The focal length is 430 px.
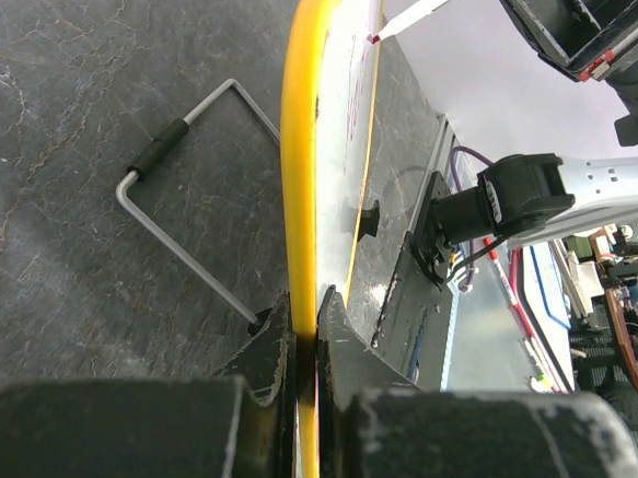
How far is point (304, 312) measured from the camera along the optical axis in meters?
0.095

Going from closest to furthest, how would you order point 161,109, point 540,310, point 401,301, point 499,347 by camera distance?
point 161,109 → point 401,301 → point 499,347 → point 540,310

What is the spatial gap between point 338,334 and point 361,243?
11.93 inches

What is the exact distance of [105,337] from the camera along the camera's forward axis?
0.190 meters

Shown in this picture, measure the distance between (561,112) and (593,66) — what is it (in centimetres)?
54.0

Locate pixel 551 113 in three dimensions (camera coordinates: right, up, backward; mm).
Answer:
(391, 212, -726)

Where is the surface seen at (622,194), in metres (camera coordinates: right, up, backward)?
(0.340, 0.050, -0.481)

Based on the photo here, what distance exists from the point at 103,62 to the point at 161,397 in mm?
252

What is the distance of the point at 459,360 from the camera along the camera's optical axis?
0.496m

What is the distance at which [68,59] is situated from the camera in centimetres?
21.6

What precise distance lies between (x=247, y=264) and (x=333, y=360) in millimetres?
199

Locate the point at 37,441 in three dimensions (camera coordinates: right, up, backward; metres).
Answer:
(-0.020, -0.014, -0.029)

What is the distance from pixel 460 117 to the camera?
2.527 ft

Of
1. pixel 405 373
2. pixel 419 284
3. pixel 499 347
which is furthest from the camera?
pixel 499 347

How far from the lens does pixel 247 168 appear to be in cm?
30.3

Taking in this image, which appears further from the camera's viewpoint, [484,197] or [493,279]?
[493,279]

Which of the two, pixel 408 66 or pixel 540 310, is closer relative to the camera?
pixel 408 66

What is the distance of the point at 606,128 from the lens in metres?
0.719

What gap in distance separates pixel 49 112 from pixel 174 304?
11.0 centimetres

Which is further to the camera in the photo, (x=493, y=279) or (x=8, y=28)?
(x=493, y=279)

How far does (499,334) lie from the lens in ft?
2.137

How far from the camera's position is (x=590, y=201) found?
1.546 ft

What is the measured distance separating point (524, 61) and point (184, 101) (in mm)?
619
